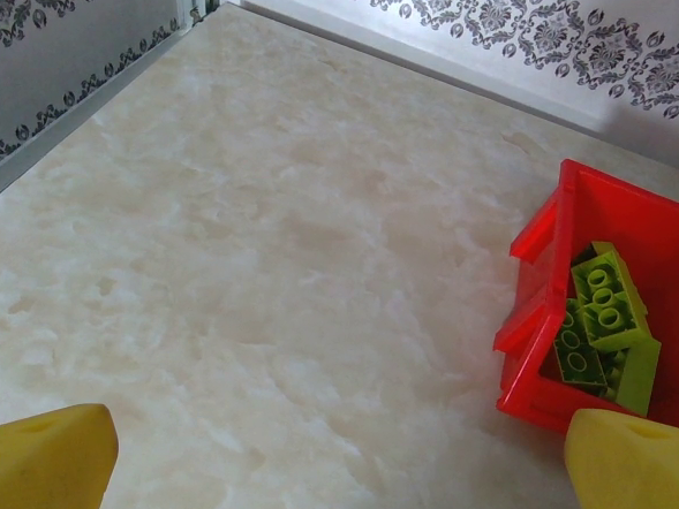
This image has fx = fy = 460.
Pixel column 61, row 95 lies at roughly 432 millimetres from the camera.
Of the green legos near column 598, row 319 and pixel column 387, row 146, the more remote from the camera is pixel column 387, row 146.
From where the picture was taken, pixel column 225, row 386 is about 269 millimetres away.
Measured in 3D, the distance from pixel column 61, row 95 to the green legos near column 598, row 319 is 499 millimetres.
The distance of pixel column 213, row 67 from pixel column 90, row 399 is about 333 millimetres.
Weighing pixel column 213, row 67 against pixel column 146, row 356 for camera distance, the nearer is pixel column 146, row 356.
